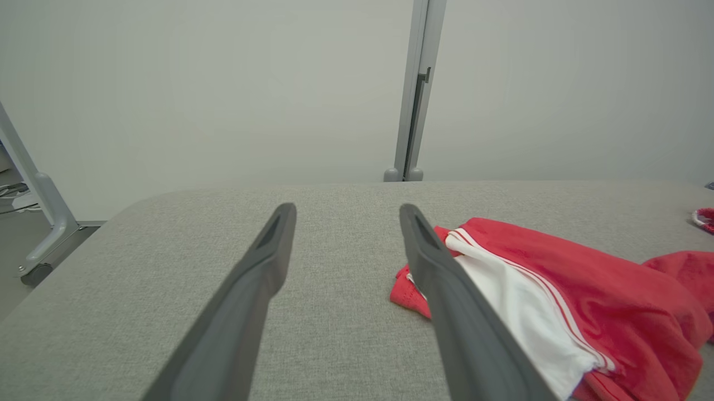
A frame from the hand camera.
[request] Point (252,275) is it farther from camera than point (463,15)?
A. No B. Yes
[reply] A.
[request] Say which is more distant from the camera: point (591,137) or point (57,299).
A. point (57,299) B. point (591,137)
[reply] B.
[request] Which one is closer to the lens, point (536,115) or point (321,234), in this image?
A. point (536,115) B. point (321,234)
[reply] B.
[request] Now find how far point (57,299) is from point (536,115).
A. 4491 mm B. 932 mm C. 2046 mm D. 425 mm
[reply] B.
